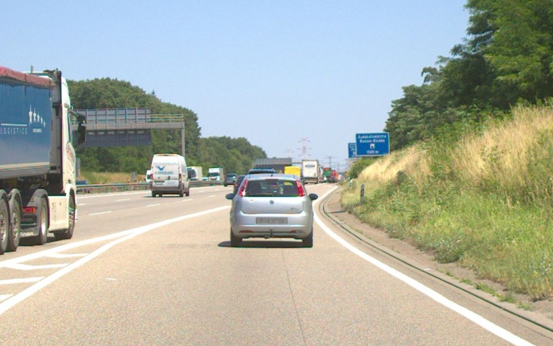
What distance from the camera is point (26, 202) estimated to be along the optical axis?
33.4m

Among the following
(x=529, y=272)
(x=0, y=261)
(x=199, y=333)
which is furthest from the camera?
(x=0, y=261)

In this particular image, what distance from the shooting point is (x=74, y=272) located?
23619 mm

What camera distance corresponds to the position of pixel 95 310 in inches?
708

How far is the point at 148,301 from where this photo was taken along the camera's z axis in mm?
18821

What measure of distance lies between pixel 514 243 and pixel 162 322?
11239mm

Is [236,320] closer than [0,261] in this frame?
Yes

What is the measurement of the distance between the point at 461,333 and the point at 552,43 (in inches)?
1557

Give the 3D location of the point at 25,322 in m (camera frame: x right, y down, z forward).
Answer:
(-2.35, 1.39, 16.64)

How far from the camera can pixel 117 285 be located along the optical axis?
21276mm

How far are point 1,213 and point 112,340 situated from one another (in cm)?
1641

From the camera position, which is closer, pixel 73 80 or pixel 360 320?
pixel 360 320

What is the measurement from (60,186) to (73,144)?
2041 mm

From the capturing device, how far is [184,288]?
2064 centimetres

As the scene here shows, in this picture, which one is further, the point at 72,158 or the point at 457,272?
the point at 72,158

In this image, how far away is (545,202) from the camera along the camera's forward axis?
30.7 m

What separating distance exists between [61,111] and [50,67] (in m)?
3.21

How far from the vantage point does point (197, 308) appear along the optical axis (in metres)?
18.3

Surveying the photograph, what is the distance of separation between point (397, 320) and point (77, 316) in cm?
310

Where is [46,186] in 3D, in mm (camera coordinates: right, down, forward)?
(-4546, 268, 35265)

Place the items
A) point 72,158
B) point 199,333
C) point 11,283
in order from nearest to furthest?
1. point 199,333
2. point 11,283
3. point 72,158

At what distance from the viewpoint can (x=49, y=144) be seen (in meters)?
35.3

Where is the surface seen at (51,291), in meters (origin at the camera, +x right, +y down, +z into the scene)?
(-2.56, 1.34, 20.28)
